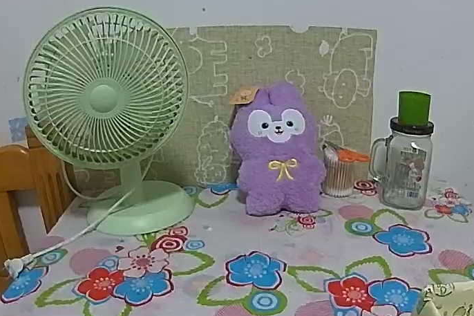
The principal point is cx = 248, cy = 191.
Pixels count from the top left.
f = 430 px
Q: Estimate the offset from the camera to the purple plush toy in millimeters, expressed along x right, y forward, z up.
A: (25, 649, 116)
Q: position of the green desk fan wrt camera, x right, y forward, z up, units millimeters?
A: (-183, 474, 143)
